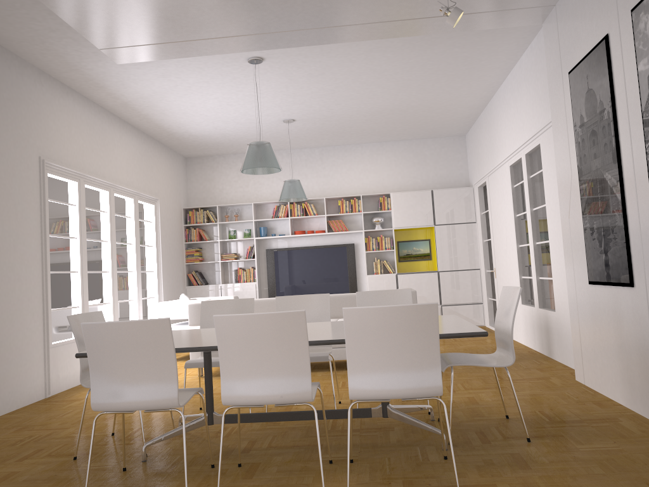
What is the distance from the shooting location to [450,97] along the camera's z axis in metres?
8.06

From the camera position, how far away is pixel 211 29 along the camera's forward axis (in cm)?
500

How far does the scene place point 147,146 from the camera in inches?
354

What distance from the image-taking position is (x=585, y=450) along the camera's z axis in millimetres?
3219

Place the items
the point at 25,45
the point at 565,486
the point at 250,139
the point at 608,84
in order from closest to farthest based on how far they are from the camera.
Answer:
the point at 565,486, the point at 608,84, the point at 25,45, the point at 250,139

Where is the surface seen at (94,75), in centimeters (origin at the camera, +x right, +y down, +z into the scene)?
(-261, -177, 637)

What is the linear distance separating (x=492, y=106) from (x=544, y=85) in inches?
92.9

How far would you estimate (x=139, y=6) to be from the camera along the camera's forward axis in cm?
450

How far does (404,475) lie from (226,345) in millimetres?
1183

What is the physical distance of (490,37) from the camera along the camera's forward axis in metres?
6.02

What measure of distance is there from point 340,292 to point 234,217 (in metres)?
2.46

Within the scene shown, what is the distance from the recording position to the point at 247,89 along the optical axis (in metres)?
7.19

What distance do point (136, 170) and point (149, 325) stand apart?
6132 millimetres

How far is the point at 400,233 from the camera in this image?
1041cm

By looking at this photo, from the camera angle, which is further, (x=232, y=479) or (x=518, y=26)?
(x=518, y=26)

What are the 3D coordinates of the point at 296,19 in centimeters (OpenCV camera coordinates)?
(-25, -185, 491)

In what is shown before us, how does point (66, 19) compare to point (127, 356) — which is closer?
point (127, 356)

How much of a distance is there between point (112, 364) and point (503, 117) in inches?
249

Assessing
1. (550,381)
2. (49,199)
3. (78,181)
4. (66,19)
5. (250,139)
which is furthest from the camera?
(250,139)

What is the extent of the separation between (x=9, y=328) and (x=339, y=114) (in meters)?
5.32

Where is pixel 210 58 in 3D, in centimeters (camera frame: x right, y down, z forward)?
(-124, -188, 609)

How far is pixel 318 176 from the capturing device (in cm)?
1070

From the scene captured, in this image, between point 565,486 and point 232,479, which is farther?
point 232,479
